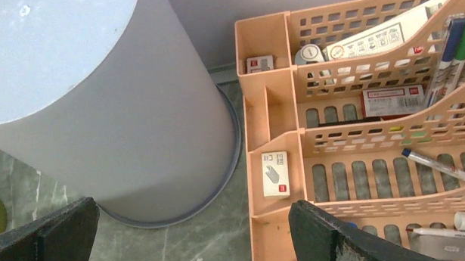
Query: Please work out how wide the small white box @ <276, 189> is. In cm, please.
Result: 3.0 cm
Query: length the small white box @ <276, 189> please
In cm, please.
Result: 5.5 cm
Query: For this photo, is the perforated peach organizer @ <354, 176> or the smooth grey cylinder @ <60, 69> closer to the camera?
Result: the smooth grey cylinder
